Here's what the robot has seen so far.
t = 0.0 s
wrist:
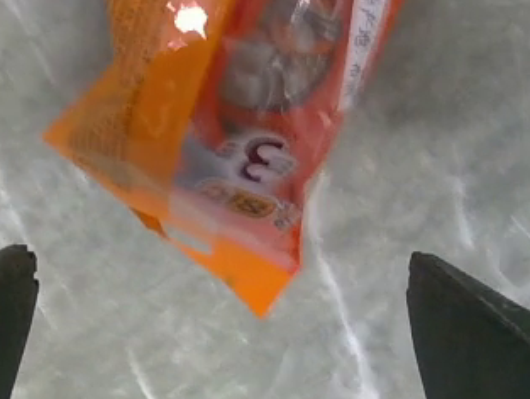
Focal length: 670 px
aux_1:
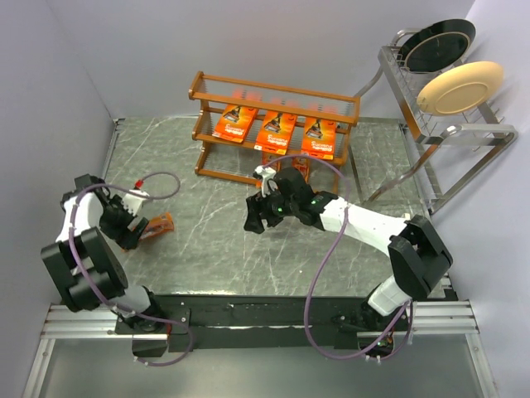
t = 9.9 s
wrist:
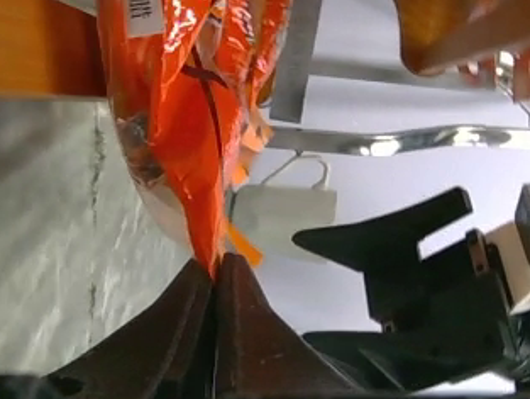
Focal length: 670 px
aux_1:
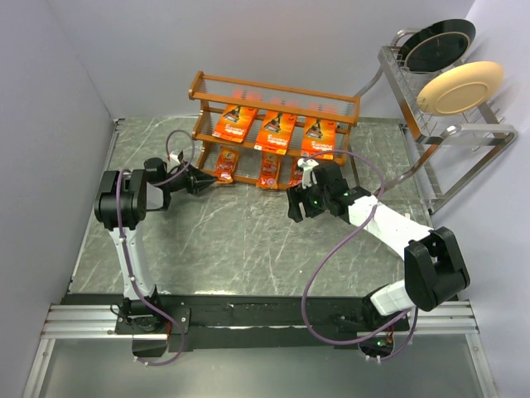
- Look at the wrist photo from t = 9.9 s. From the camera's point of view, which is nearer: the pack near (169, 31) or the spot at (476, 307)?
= pack near (169, 31)
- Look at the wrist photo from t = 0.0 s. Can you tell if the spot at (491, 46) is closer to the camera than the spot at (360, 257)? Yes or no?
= Yes
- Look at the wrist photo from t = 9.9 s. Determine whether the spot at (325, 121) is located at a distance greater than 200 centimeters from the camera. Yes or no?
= No
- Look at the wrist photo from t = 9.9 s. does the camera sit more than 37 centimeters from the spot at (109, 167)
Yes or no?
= No
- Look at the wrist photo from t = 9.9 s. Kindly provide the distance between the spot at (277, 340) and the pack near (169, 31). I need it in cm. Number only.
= 6.2
